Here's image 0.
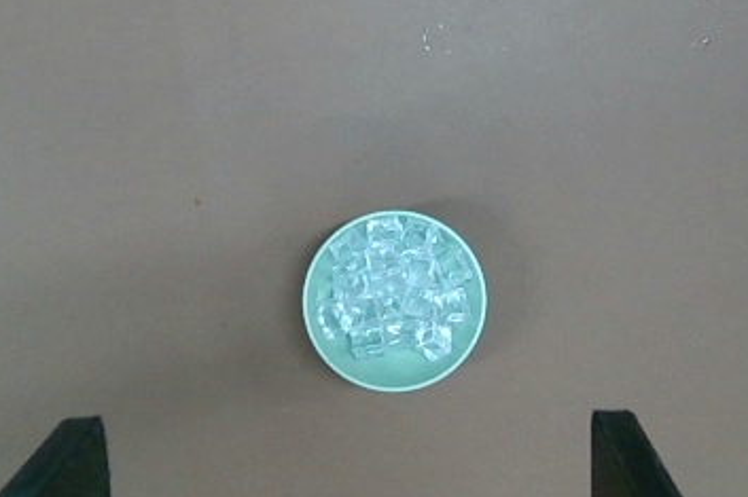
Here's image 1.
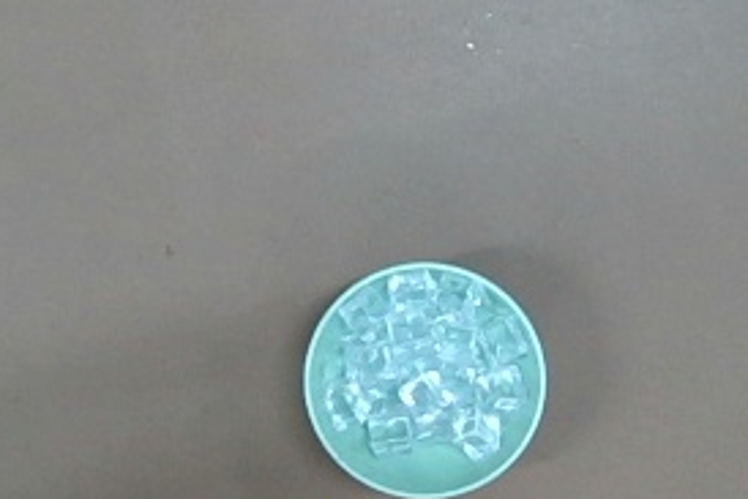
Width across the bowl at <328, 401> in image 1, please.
13.6 cm.

